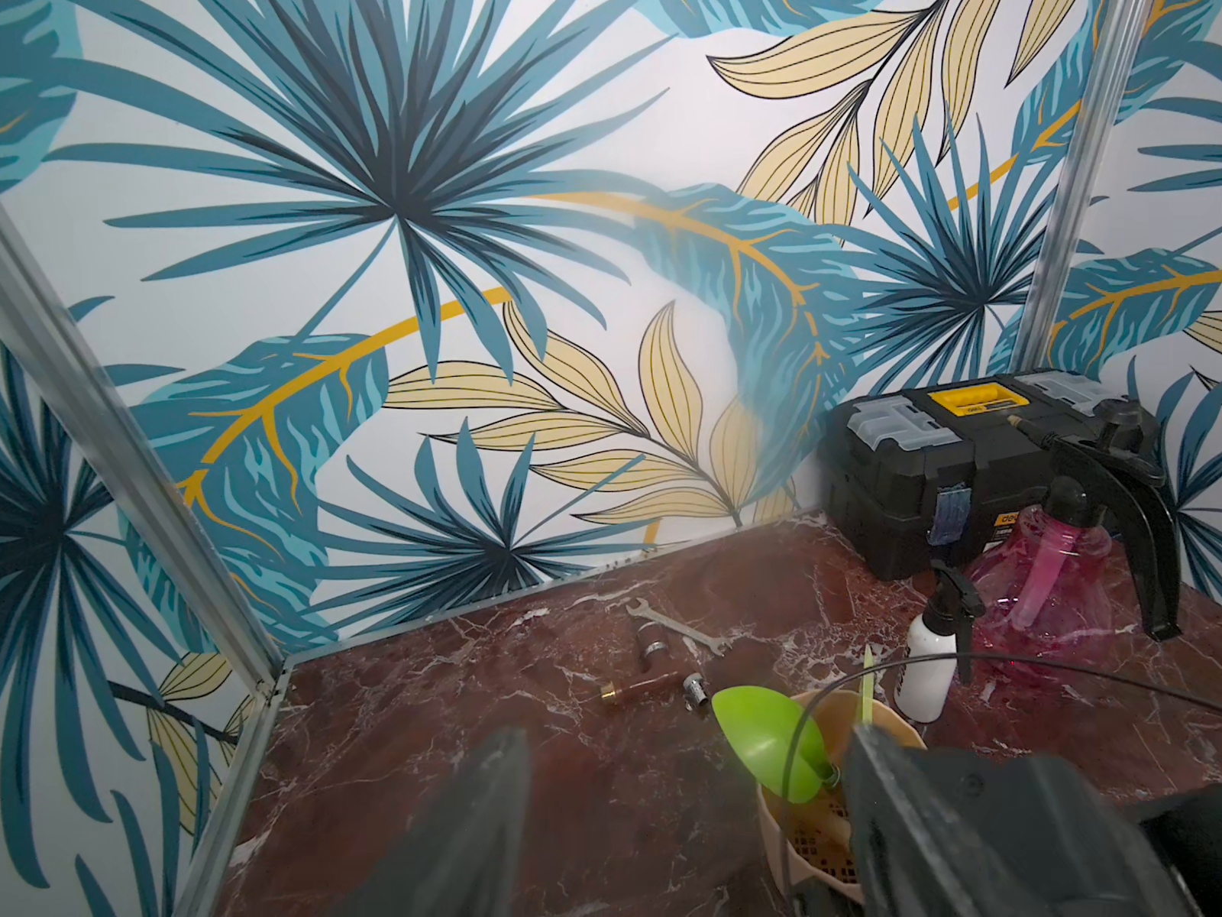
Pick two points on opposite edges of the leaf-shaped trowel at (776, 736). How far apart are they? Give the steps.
Real size ≈ 5.8 cm
Edge pixels: (744, 762), (800, 718)
Apparent size = √((800 - 744)² + (762 - 718)²) = 71 px
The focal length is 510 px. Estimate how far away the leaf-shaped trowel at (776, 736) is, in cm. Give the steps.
Depth = focal length × real size / apparent size = 510 × 5.8 / 71 = 41.7 cm
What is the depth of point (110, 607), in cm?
47.4
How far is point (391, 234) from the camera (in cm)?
51.7
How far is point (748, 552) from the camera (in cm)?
76.7
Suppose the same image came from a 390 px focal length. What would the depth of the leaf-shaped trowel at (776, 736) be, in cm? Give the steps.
Depth = focal length × real size / apparent size = 390 × 5.8 / 71 = 31.9 cm
